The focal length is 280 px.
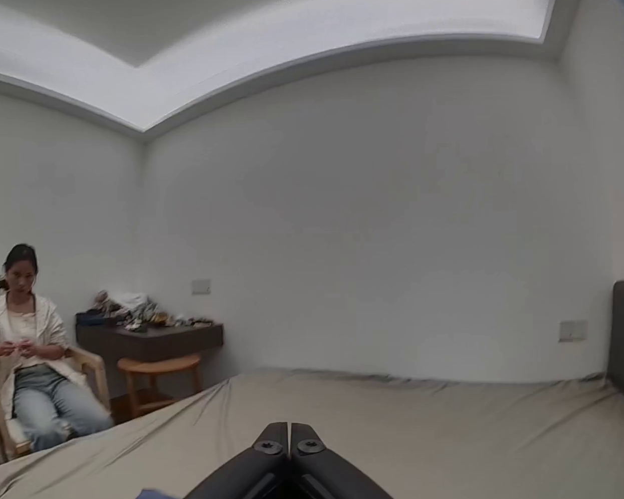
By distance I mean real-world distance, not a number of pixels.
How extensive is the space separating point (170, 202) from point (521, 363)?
2.511m

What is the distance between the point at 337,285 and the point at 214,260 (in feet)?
2.779

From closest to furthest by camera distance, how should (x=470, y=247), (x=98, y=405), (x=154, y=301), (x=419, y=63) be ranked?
1. (x=98, y=405)
2. (x=470, y=247)
3. (x=419, y=63)
4. (x=154, y=301)

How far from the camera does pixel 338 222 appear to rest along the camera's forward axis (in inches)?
60.23

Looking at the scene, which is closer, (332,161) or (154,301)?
(332,161)

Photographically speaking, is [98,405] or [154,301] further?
[154,301]

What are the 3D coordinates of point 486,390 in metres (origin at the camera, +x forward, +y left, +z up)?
(1.039, -0.818, -0.603)

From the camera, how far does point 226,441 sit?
0.697 metres

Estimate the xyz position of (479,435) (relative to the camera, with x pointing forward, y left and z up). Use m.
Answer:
(0.670, -0.552, -0.558)

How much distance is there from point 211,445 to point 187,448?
7.4 centimetres

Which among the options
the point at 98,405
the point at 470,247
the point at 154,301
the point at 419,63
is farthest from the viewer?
the point at 154,301

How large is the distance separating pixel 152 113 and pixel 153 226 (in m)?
1.047

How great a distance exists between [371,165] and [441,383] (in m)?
1.172

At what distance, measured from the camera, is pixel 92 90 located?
5.466 feet

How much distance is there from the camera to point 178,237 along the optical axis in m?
1.958

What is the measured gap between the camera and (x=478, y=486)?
0.431 metres

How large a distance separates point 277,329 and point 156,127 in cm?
198.1

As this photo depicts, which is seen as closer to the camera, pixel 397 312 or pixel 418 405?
pixel 418 405

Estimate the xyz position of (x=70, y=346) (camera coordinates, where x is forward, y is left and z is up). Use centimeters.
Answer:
(102.1, 120.9, -43.4)

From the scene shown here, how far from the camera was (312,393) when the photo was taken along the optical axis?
45.11 inches

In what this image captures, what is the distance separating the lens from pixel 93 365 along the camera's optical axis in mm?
929

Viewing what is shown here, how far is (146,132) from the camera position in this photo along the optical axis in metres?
2.141

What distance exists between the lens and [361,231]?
1479 mm
